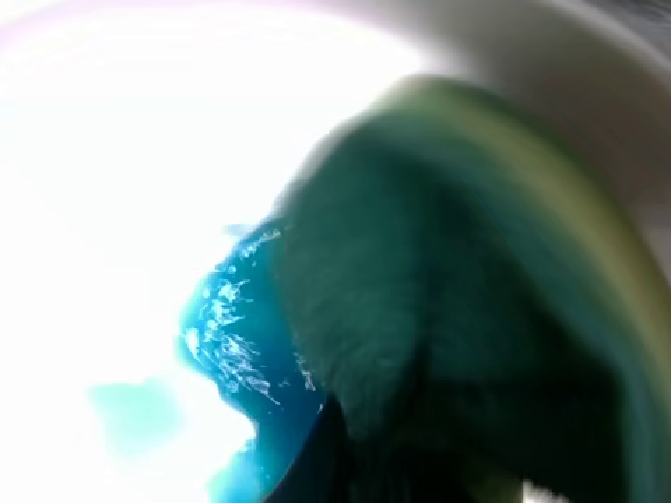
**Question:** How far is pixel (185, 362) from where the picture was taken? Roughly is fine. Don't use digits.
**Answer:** one hundred one millimetres

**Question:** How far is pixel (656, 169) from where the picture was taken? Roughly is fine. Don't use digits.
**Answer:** eighty millimetres

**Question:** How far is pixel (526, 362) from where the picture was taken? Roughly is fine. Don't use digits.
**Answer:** ninety-four millimetres

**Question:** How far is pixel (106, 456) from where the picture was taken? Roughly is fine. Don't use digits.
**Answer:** one hundred nine millimetres

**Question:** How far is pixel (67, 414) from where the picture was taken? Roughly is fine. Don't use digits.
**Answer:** one hundred three millimetres

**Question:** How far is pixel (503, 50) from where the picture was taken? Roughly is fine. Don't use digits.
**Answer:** seventy millimetres

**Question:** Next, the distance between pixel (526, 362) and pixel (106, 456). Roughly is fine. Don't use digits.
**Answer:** ninety-eight millimetres

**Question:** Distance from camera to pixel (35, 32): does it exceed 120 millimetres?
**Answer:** no

